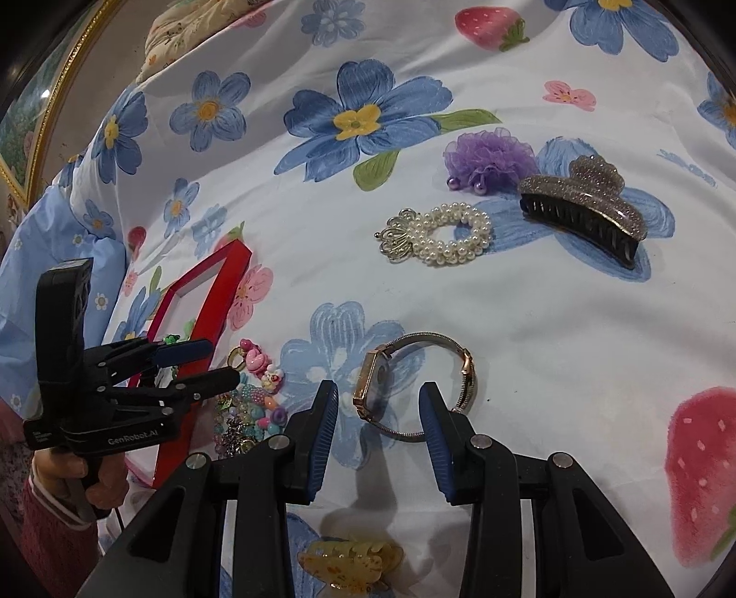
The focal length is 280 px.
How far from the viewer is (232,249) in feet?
0.97

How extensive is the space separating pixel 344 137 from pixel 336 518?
1.416 ft

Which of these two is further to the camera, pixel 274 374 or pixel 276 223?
pixel 276 223

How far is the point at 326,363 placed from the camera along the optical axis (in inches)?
7.13

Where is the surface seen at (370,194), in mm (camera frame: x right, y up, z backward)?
(-3, 116, -254)

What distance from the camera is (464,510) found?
3.95 inches

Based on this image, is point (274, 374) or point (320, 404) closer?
point (320, 404)

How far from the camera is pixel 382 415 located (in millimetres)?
147

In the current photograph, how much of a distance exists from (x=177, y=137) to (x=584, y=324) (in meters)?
0.66

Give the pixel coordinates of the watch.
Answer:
(416, 389)

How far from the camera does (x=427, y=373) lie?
0.15 meters

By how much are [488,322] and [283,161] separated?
40.6 cm

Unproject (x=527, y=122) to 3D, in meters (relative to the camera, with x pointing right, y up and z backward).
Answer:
(0.170, 0.214, -0.225)

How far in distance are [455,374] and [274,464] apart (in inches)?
3.99

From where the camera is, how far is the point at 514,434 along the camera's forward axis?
0.11 metres

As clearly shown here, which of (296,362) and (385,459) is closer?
(385,459)

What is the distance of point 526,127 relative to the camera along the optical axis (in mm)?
220

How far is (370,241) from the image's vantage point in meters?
0.22

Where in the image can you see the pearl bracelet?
[439, 235]
